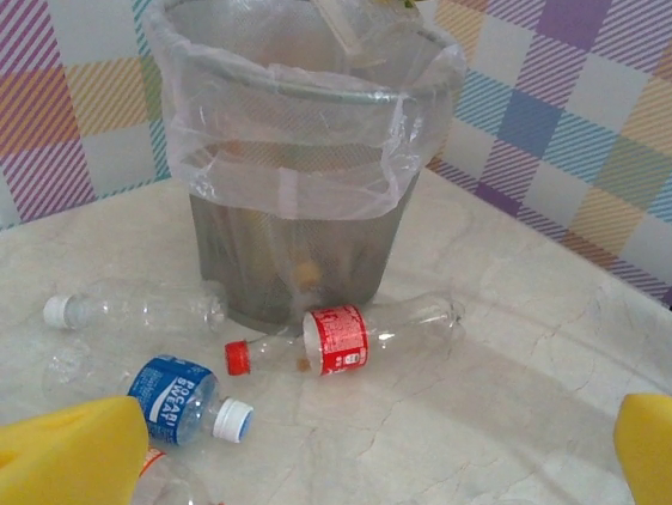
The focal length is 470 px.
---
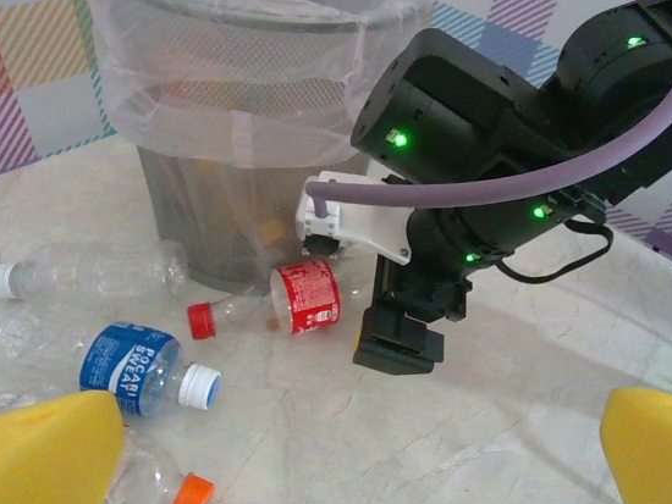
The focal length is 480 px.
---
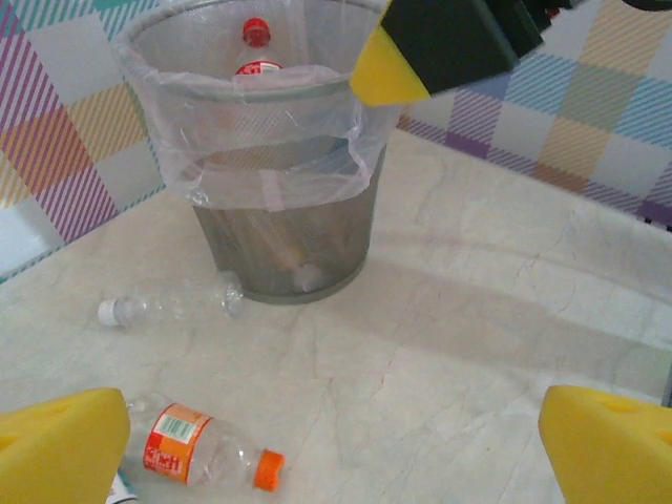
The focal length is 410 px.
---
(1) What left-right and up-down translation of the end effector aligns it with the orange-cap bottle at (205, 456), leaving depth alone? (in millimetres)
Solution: 103 mm left, 227 mm down
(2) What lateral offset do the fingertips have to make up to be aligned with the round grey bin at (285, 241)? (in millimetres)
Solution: 46 mm left
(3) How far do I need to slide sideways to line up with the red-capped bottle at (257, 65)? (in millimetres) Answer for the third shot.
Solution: 74 mm left
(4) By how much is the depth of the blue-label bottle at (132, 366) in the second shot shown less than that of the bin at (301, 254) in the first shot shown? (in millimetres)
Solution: 82 mm
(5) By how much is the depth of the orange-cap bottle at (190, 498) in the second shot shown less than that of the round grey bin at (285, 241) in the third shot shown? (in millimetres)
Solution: 121 mm
